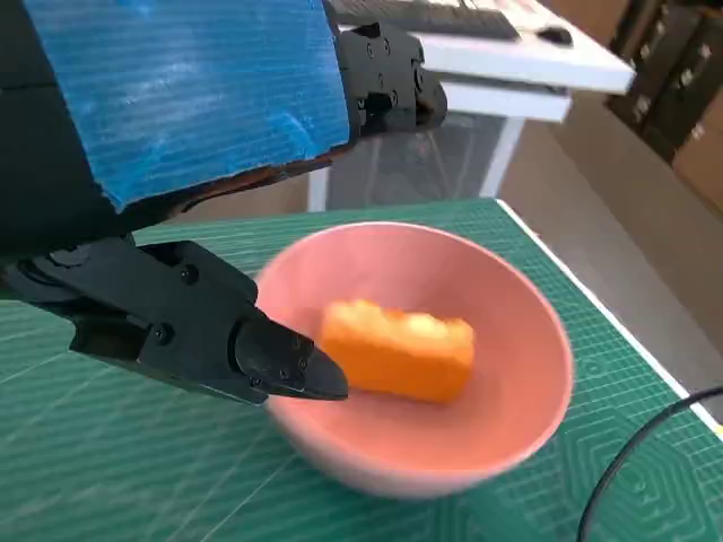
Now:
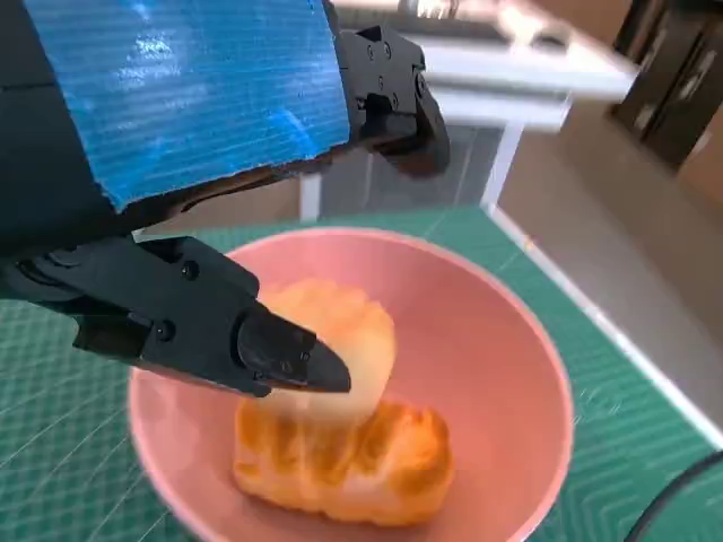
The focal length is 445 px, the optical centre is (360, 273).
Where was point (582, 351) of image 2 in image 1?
[578, 327]
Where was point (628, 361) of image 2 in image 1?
[617, 336]
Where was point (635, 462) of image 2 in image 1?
[618, 414]
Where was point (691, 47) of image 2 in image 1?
[689, 41]
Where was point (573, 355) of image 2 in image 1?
[570, 329]
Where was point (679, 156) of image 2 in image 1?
[672, 148]
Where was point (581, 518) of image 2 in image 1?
[574, 453]
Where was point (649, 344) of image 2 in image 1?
[635, 329]
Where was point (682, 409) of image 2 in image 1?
[658, 374]
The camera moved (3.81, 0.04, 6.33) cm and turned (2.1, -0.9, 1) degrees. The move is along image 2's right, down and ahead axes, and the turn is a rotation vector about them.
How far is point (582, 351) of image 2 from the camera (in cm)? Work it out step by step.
In image 1: (578, 327)
Lens distortion: small
Corrected for the turn = (578, 327) rotated by (-2.1, 0.9, -1) degrees = (589, 340)
Parallax in y = 340 - 351 = -11 px
Pixels from centre = 340 - 273 = 67 px
Depth = (focal length × move down - pixels from centre × move ahead) / parallax = (445 × 0.04 - 67 × 6.33) / (-11) = (17.8 - 424.11) / (-11) = -406.31 / (-11) = 36.9 cm
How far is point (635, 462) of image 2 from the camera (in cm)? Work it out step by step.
In image 1: (618, 414)
Lens distortion: small
Corrected for the turn = (618, 414) rotated by (-2.1, 0.9, -1) degrees = (633, 429)
Parallax in y = 429 - 462 = -33 px
Pixels from centre = 429 - 273 = 156 px
Depth = (focal length × move down - pixels from centre × move ahead) / parallax = (445 × 0.04 - 156 × 6.33) / (-33) = (17.8 - 987.48) / (-33) = -969.68 / (-33) = 29.4 cm
